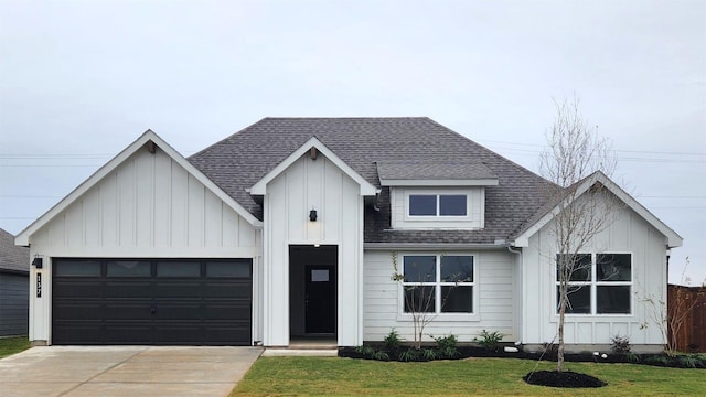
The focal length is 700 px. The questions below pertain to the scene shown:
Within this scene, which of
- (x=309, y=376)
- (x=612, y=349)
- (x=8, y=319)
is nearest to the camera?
(x=309, y=376)

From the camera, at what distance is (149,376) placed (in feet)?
43.3

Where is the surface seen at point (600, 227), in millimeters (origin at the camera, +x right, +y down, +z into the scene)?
(5992, 707, 16875)

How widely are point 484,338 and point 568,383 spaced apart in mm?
4727

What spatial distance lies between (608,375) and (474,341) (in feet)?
13.8

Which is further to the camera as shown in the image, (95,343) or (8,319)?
(8,319)

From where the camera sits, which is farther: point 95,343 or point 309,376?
point 95,343

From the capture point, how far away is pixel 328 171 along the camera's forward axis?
17.0 meters

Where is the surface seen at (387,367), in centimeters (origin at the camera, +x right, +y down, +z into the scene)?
(72, 353, 1455)

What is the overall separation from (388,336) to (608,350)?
5286mm

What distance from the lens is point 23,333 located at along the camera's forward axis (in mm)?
23641

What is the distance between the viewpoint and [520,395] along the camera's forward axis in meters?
11.7

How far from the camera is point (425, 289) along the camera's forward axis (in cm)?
1781

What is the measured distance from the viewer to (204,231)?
690 inches

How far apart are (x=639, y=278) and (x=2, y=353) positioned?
1559 centimetres

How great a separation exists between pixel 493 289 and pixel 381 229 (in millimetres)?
3253

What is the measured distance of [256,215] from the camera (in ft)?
58.4

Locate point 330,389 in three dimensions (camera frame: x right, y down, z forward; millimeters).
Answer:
(-388, 3282, 11961)

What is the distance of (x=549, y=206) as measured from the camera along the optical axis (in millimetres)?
15453

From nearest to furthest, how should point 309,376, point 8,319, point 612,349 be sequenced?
point 309,376, point 612,349, point 8,319

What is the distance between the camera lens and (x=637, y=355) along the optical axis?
16.1 metres

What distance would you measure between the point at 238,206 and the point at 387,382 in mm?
6428
